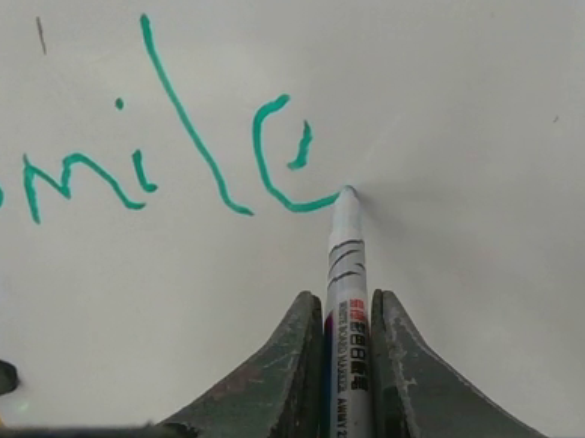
### which one closer to camera, the surface at (85, 392) or the surface at (335, 226)?
The surface at (335, 226).

### how far away is the surface at (210, 336) from the camera in this shot
25.9 cm.

### Work out how far the surface at (582, 237) is from the camera's viewpoint.
19.0 cm.

